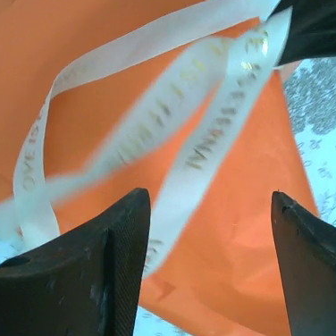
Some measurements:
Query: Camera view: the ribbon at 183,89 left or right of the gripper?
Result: Looks like left.
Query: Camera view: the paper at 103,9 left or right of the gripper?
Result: Looks like left.
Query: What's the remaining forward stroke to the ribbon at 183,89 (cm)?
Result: Roughly 4.9cm ahead of the tips.
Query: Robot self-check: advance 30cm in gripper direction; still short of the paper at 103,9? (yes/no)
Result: No.
